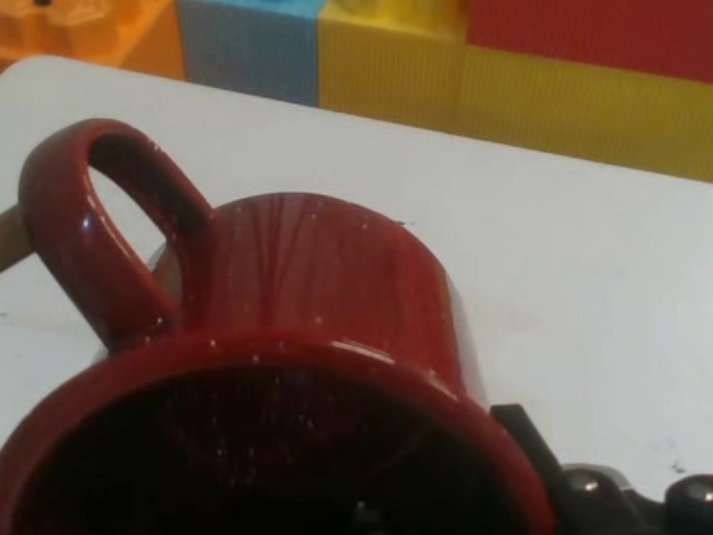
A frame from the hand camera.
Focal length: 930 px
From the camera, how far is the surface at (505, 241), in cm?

approx. 60.0 centimeters

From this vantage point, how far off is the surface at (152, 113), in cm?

approx. 68.4 centimeters

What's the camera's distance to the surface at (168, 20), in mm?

approx. 975 millimeters

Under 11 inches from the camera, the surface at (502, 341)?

no

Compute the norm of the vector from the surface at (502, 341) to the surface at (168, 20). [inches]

approx. 23.4 inches

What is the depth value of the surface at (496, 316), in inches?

approx. 21.9 inches

